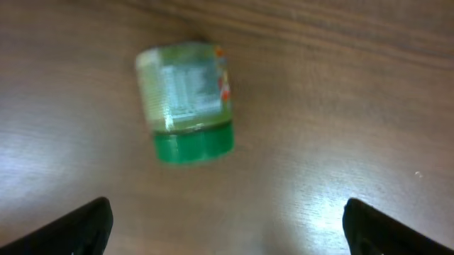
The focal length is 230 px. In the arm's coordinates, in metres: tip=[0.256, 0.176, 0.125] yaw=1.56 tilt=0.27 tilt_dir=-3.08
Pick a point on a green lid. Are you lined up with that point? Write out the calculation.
Green lid: pixel (197, 146)
Where the gripper would land: (227, 156)
Error right in the picture ≈ -0.021 m
Error up in the picture ≈ 0.010 m
Picture right, in the arm's axes = (cos(yaw), sin(yaw)) = (cos(1.56), sin(1.56)) = (0.011, 1.000)
Picture up, in the arm's axes = (-sin(yaw), cos(yaw)) = (-1.000, 0.011)
Move = error right · picture right + error up · picture up = -0.021 · (0.011, 1.000) + 0.010 · (-1.000, 0.011) = (-0.010, -0.021) m
Target = tip + move = (0.256, 0.176) + (-0.010, -0.021) = (0.246, 0.155) m
Length of the move = √((-0.010)² + (-0.021)²) = 0.023 m
Lined up (within 0.02 m)? 0.023 ≥ 0.02, so no
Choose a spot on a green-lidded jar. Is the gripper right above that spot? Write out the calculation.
Green-lidded jar: pixel (181, 70)
Where the gripper would land: (227, 156)
Error right in the picture ≈ -0.031 m
Error up in the picture ≈ 0.063 m
Picture right, in the arm's axes = (cos(yaw), sin(yaw)) = (cos(1.56), sin(1.56)) = (0.011, 1.000)
Picture up, in the arm's axes = (-sin(yaw), cos(yaw)) = (-1.000, 0.011)
Move = error right · picture right + error up · picture up = -0.031 · (0.011, 1.000) + 0.063 · (-1.000, 0.011) = (-0.063, -0.030) m
Target = tip + move = (0.256, 0.176) + (-0.063, -0.030) = (0.193, 0.146) m
Length of the move = √((-0.063)² + (-0.030)²) = 0.070 m
Lined up (within 0.02 m)? 0.070 ≥ 0.02, so no
